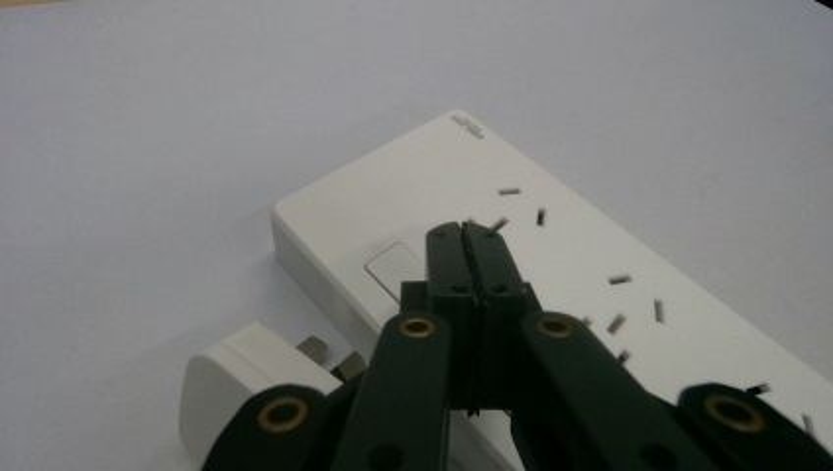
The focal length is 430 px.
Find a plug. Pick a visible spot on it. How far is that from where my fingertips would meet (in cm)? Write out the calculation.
Where the fingertips would meet: pixel (453, 264), depth ≈ 11.4 cm
Plug: pixel (244, 377), depth ≈ 8.3 cm
Ahead = object depth − fingertip depth = 8.3 − 11.4 = -3.1 cm
Right of the fingertips ≈ -4.3 cm
Down from the fingertips ≈ 2.0 cm
Total distance = √(ahead² + right² + down²) = √((-3.1)² + (-4.3)² + 2.0²) = 5.7 cm
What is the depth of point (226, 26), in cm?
21.8
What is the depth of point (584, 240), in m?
0.14
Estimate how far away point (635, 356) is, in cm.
11.3
